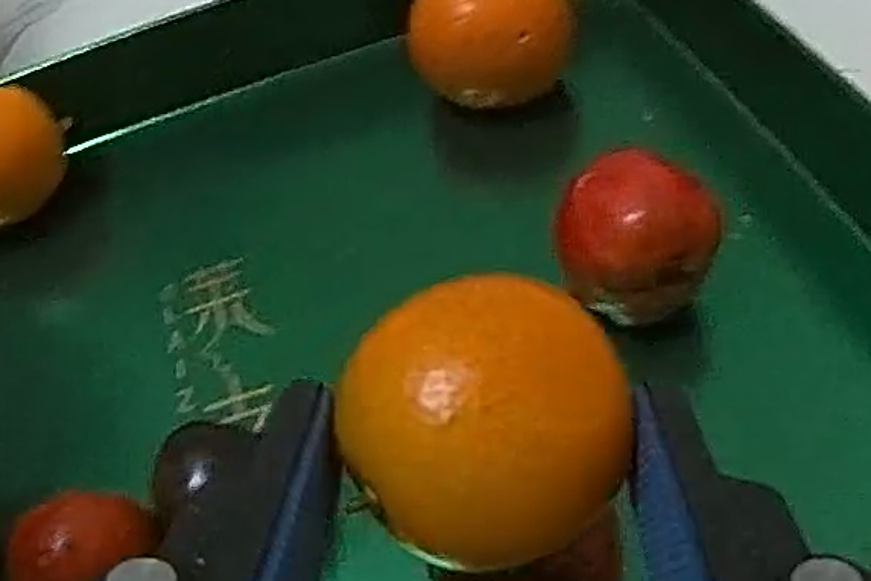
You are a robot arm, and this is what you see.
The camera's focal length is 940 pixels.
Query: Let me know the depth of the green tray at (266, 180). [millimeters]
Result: 249 millimeters
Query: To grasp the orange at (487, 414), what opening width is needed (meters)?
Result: 0.034 meters
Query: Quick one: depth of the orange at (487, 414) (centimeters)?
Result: 10.2 centimeters
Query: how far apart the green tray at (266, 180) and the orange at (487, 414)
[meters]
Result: 0.160 meters
